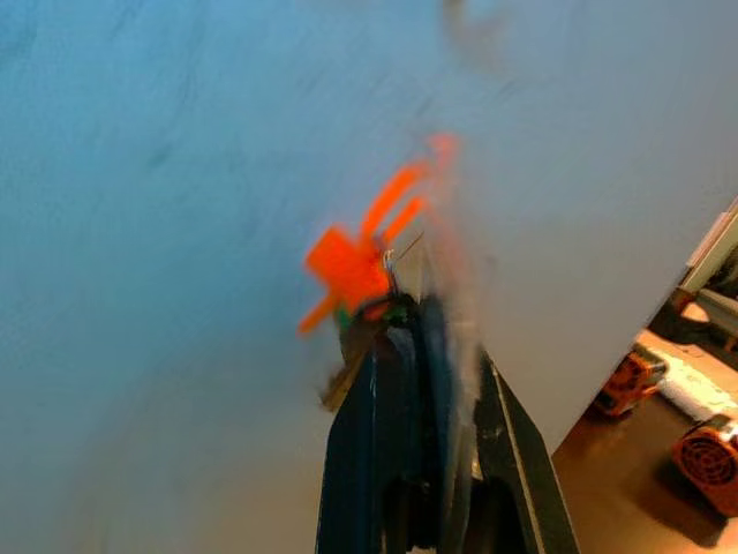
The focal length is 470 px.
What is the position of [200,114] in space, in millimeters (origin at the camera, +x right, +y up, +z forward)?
(-38, 35, 103)

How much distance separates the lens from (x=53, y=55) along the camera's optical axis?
0.292ft

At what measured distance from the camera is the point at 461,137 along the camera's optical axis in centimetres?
13.3

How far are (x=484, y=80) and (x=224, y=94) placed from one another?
71 mm

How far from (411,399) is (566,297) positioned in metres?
0.129

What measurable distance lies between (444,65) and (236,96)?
55 millimetres

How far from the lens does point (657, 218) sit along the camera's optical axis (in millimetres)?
192

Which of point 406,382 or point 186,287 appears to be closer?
point 406,382

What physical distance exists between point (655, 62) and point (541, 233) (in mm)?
68

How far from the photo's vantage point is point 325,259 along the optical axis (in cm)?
12.9

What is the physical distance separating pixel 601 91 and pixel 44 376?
0.179 m

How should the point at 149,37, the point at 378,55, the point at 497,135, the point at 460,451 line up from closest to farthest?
the point at 460,451, the point at 149,37, the point at 378,55, the point at 497,135

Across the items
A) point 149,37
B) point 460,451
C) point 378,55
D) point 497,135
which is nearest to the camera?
point 460,451

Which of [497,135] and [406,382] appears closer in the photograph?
[406,382]

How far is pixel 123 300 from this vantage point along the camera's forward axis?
112 millimetres

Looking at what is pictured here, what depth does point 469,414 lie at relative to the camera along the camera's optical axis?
0.074m

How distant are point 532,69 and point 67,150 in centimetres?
12.2

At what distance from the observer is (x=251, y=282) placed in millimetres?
124

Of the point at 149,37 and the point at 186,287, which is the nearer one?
the point at 149,37

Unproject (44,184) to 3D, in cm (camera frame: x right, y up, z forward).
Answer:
(-6.7, 1.8, 9.7)

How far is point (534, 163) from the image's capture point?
5.91 inches

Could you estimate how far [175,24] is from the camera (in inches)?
3.74

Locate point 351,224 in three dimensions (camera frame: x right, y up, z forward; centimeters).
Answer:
(-0.5, 1.3, 12.8)
